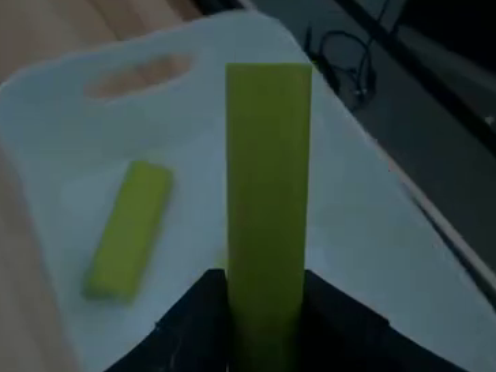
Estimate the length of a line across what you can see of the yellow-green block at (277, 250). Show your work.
Real size ≈ 1.4 cm
Edges: (228, 250), (304, 250)
Apparent size = 304 - 228 = 76 px
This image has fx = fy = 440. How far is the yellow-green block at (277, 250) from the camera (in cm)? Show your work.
Distance from the camera = focal length · real size / apparent size = 440 · 1.4 / 76 = 8.1 cm
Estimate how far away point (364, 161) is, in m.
0.19
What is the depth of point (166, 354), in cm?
6.5
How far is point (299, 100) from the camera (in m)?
0.08
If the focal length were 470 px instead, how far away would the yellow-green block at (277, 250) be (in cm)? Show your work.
Distance from the camera = focal length · real size / apparent size = 470 · 1.4 / 76 = 8.7 cm
